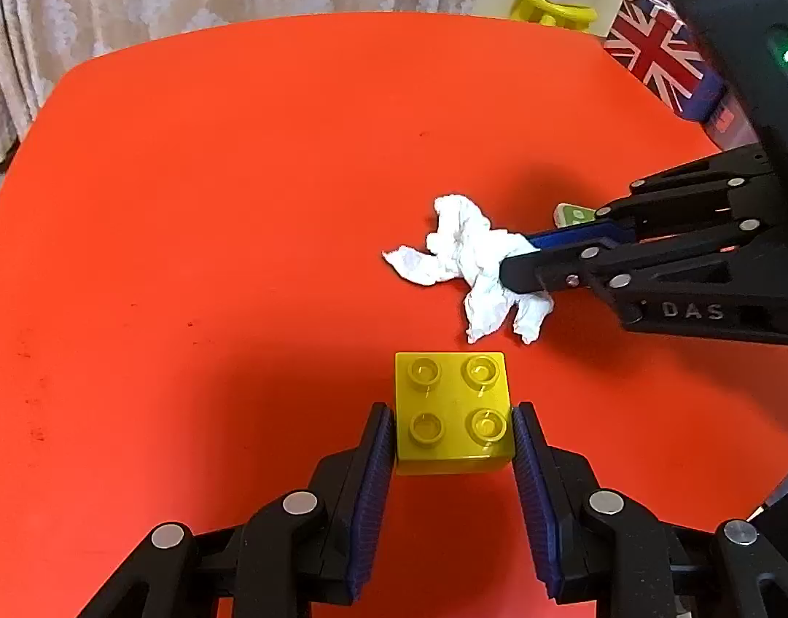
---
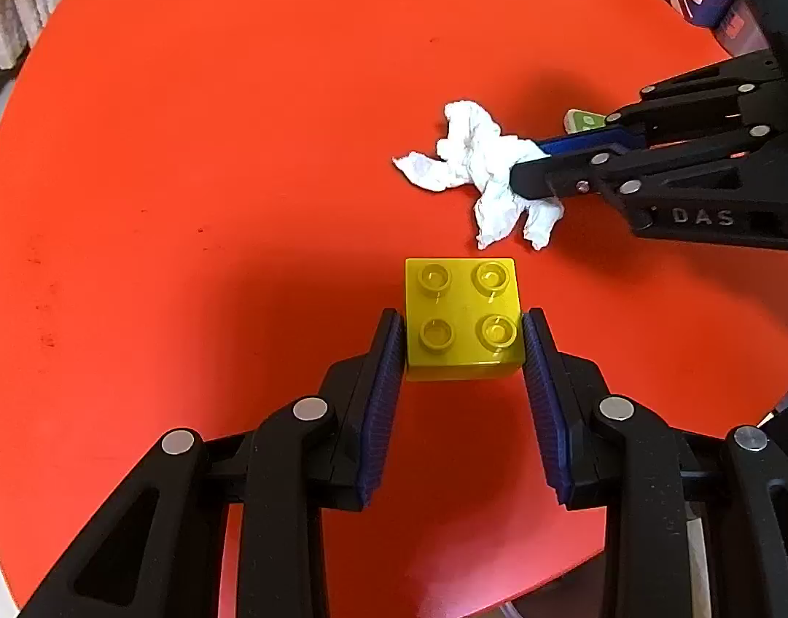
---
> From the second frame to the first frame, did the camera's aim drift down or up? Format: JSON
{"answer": "up"}
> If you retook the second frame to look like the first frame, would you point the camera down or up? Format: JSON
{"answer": "up"}
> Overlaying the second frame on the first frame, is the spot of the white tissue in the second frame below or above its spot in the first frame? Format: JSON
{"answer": "above"}
